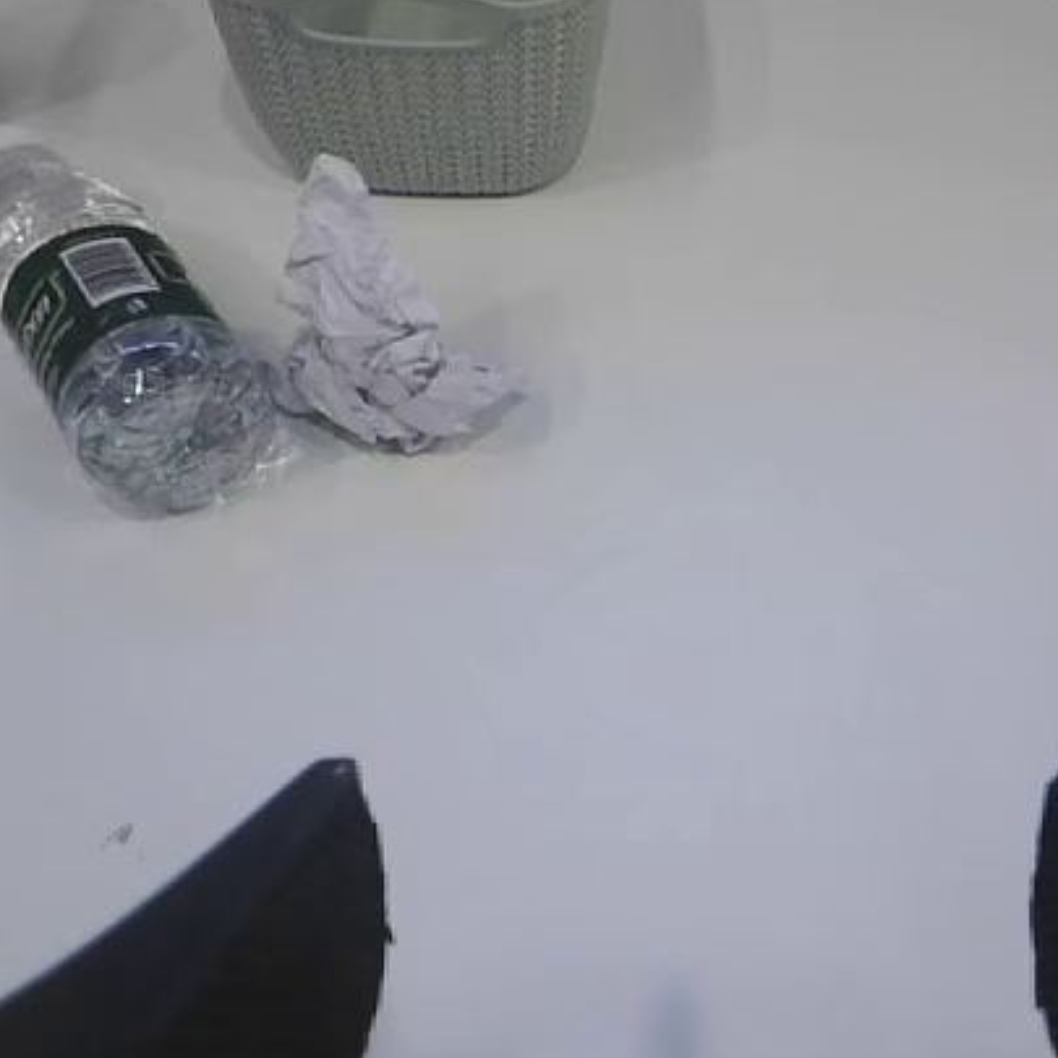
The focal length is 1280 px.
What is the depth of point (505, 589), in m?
0.408
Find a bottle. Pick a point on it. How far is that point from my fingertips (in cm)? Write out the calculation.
Where the fingertips would meet: at (703, 791), depth ≈ 12.1 cm
Bottle: at (113, 335), depth ≈ 38.7 cm
Ahead = object depth - fingertip depth = 38.7 - 12.1 = 26.6 cm
Right of the fingertips ≈ -17.9 cm
Down from the fingertips ≈ -8.2 cm
Total distance = sqrt(ahead^2 + right^2 + down^2) = sqrt(26.6^2 + (-17.9)^2 + (-8.2)^2) = 33.1 cm
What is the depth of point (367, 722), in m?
0.374
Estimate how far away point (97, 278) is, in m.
0.401
